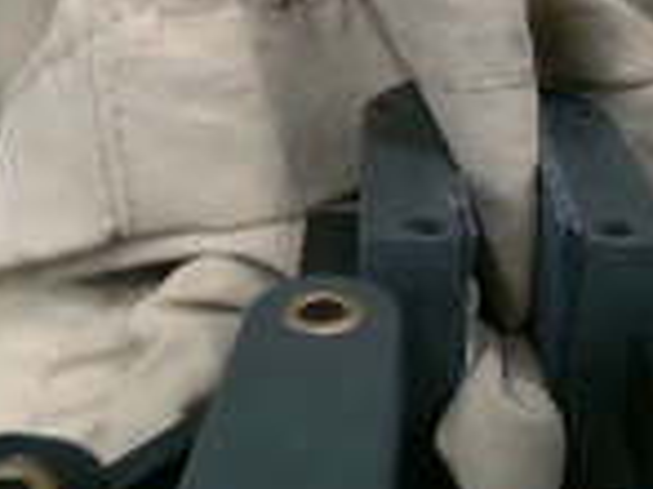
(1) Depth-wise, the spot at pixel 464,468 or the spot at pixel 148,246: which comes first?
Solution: The spot at pixel 464,468
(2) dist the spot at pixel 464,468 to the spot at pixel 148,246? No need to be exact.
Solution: Approximately 5 cm
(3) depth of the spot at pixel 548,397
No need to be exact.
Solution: Approximately 9 cm
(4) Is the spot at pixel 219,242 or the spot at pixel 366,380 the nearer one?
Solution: The spot at pixel 366,380
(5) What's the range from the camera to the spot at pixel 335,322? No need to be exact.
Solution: Approximately 7 cm
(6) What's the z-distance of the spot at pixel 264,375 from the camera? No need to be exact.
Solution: Approximately 7 cm
